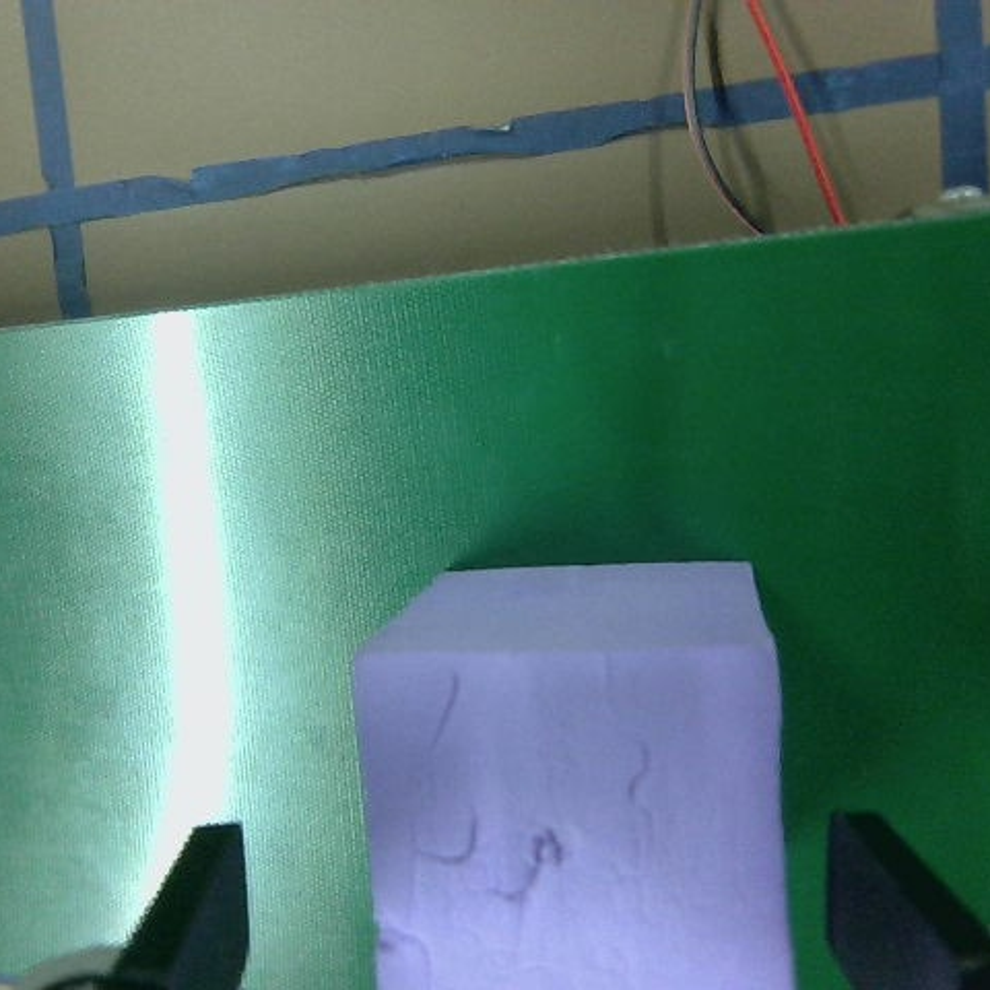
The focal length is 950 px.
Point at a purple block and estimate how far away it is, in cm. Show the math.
Position in the image: (570, 722)
Edge pixels: (365, 791), (777, 773)
Apparent size = sqrt((777 - 365)**2 + (791 - 773)**2) = 412 px
Real size ~ 5.9 cm
Distance = focal length * real size / apparent size = 950 * 5.9 / 412 = 13.6 cm
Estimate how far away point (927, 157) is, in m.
0.225
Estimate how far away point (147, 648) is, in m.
0.207
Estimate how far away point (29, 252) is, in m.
0.279
